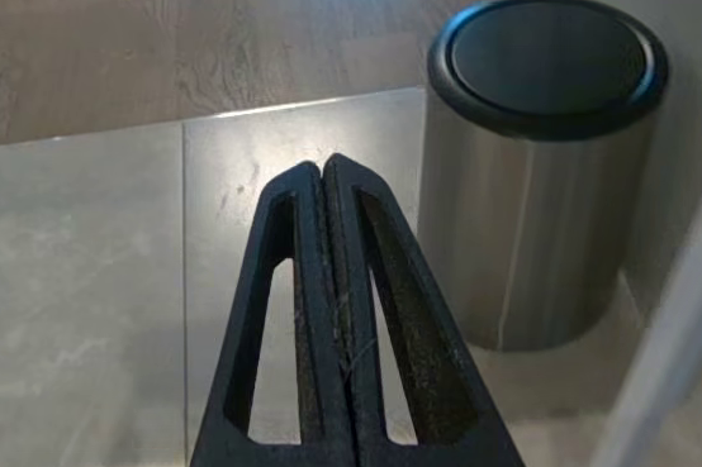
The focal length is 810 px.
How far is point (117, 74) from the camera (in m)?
1.211
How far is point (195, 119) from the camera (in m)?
1.121
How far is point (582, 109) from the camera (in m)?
0.653
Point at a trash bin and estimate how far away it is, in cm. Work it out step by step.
Position in the image: (544, 60)
Edge pixels: (422, 165), (637, 180)
Apparent size = sqrt((637 - 422)^2 + (180 - 165)^2) = 216 px
True size: about 18.6 cm
Distance = focal length * true size / apparent size = 810 * 18.6 / 216 = 69.8 cm
